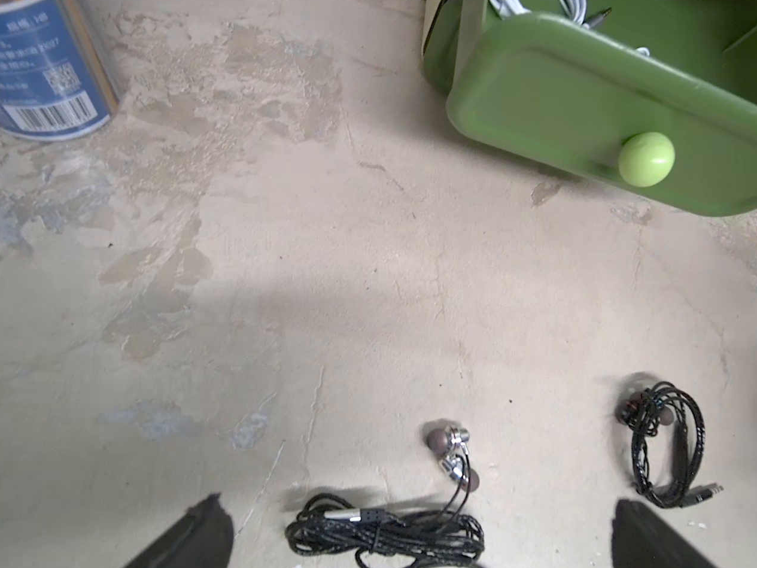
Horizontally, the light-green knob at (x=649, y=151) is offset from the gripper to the right.
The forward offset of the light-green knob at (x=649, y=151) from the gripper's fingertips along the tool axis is 130 millimetres.
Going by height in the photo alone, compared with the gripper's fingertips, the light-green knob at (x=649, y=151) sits higher.
